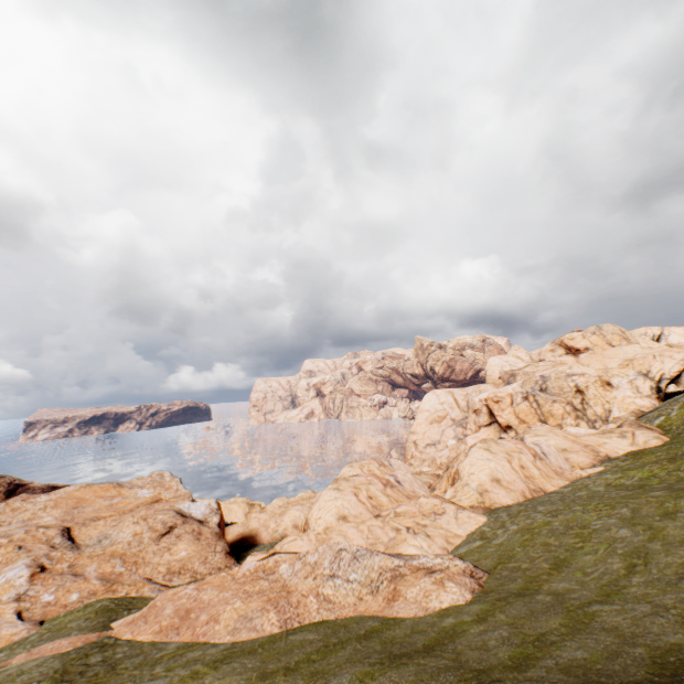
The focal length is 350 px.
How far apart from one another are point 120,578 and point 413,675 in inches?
1005

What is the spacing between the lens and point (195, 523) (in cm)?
3329

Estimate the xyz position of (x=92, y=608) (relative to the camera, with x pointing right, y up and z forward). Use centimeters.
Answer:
(-1529, -1635, 2180)

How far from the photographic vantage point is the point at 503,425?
242 ft

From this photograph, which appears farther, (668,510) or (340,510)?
(340,510)

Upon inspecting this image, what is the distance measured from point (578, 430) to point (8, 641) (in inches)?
2761

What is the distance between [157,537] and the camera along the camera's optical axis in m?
31.4

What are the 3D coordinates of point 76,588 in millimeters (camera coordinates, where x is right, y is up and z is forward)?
(-17847, -16635, 23971)

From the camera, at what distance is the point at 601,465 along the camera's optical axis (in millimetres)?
40508

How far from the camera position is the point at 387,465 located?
209ft

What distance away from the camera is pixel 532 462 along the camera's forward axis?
36.0 m

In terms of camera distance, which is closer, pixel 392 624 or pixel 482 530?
pixel 392 624

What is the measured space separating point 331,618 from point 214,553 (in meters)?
19.3

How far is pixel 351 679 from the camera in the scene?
31.9 ft

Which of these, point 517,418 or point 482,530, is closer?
point 482,530

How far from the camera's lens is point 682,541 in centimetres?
1510

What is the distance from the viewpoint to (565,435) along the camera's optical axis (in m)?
49.0

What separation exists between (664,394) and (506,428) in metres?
28.2

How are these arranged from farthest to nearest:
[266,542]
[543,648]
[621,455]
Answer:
1. [621,455]
2. [266,542]
3. [543,648]

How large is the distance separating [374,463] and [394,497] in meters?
26.3

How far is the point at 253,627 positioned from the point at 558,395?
233 feet

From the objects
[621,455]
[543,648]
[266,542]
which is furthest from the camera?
[621,455]

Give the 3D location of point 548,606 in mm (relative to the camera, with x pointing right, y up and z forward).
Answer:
(7436, -9509, 12622)
